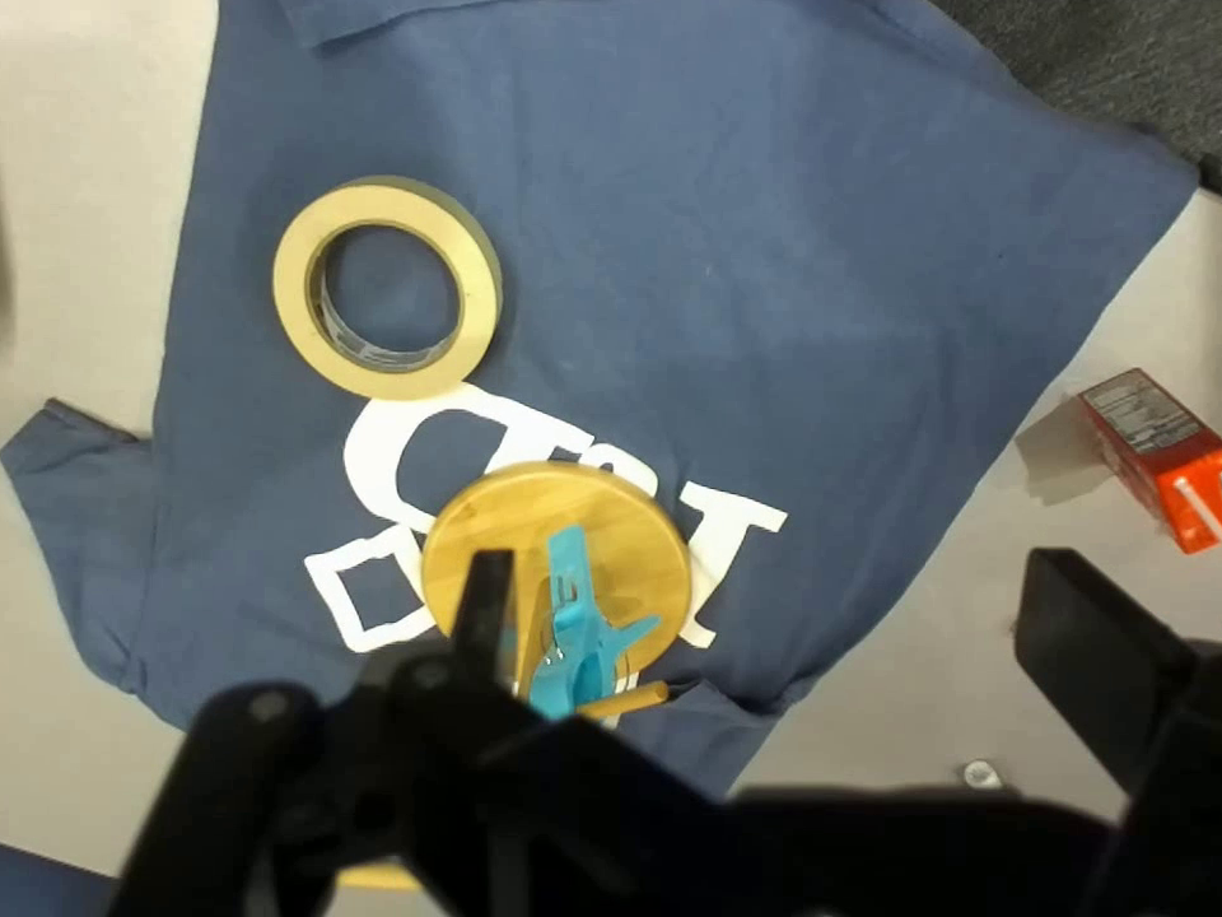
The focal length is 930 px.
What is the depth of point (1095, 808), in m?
0.627
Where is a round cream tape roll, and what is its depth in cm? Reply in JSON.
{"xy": [390, 203], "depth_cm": 43.6}
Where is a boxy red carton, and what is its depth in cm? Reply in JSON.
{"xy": [1167, 460], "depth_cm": 41.0}
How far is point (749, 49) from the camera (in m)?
0.423
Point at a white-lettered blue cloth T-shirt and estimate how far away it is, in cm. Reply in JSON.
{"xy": [656, 282], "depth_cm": 47.8}
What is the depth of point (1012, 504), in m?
0.523
